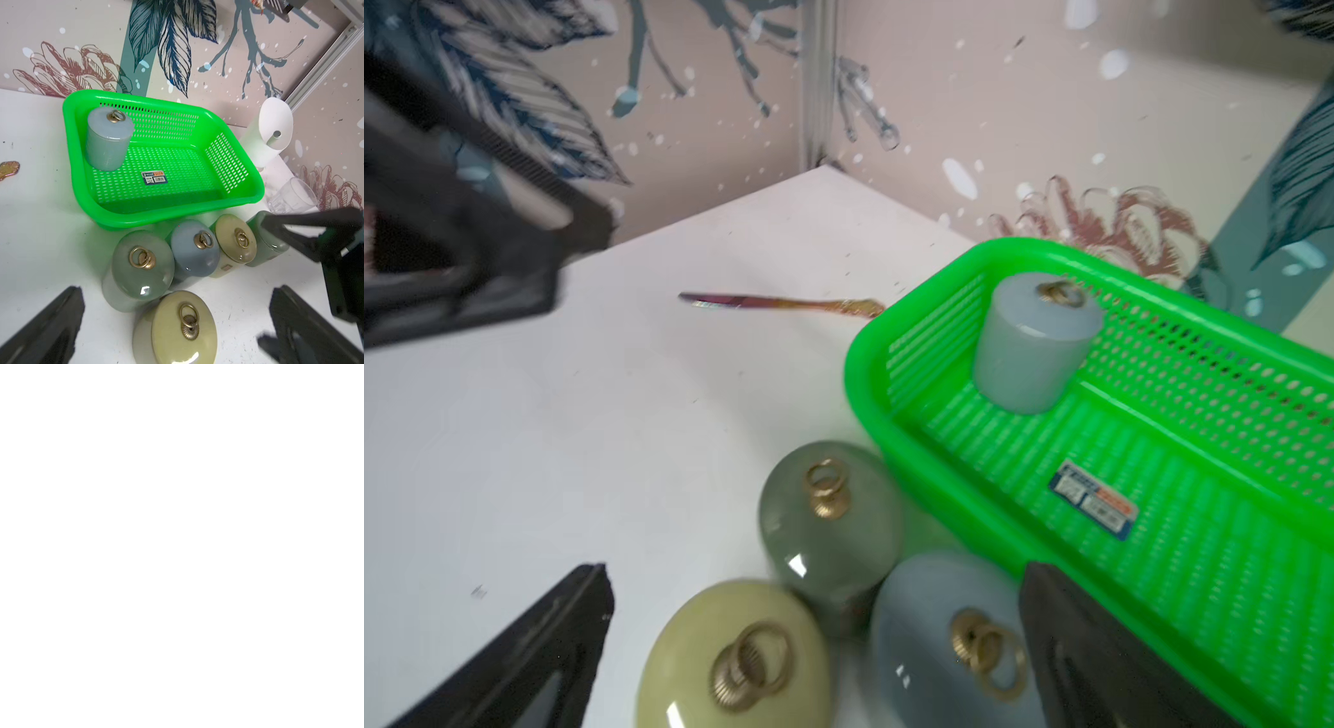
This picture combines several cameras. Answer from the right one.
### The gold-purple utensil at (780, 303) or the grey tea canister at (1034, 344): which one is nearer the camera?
Going with the grey tea canister.

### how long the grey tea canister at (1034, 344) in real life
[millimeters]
Approximately 109 mm.

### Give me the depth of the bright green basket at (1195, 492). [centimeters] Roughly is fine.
About 33 cm from the camera.

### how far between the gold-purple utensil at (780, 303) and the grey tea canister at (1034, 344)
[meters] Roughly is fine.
Somewhere around 0.26 m.

